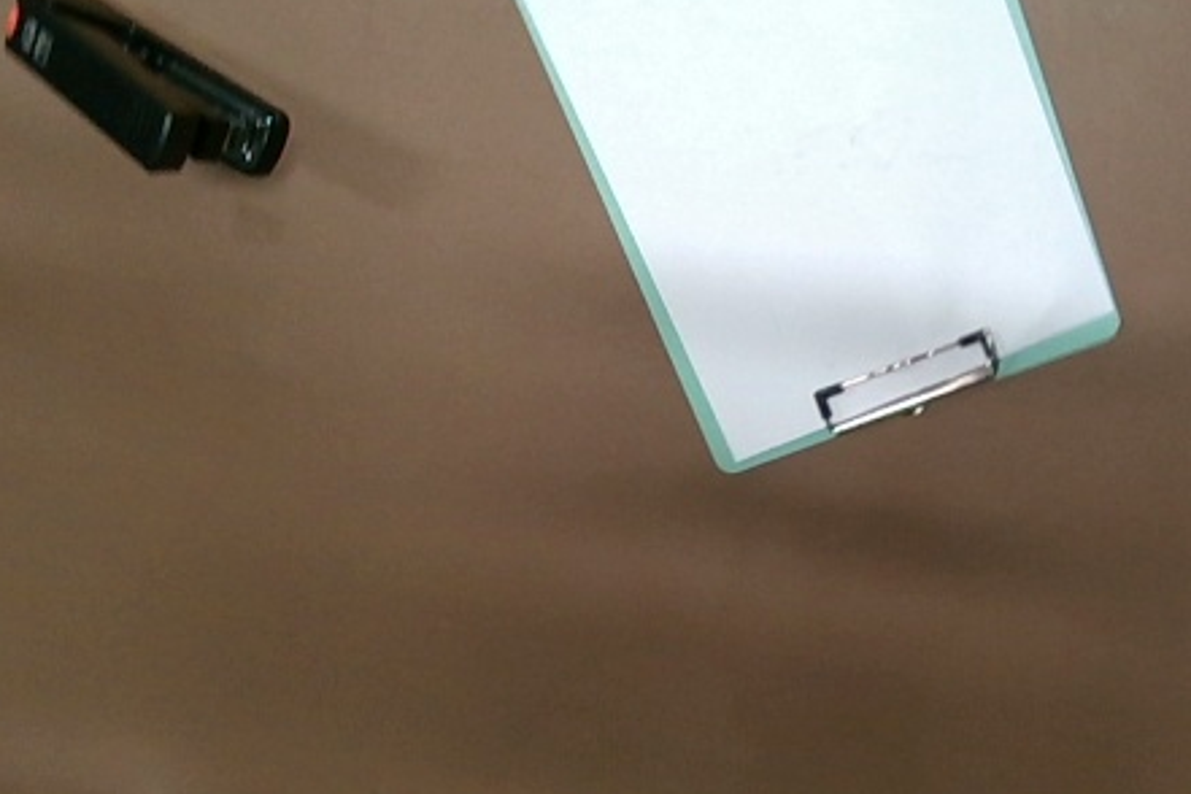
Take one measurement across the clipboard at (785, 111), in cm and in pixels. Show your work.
True size: about 22.1 cm
Opposite edges: (597, 181), (1026, 24)
Apparent size = sqrt((1026 - 597)^2 + (181 - 24)^2) = 457 px
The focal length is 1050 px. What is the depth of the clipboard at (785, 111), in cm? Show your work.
Depth = focal length * true size / apparent size = 1050 * 22.1 / 457 = 50.8 cm
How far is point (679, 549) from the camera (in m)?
0.596
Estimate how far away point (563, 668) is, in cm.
63.0
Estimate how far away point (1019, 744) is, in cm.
60.5
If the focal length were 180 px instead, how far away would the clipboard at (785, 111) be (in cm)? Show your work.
Depth = focal length * true size / apparent size = 180 * 22.1 / 457 = 8.7 cm
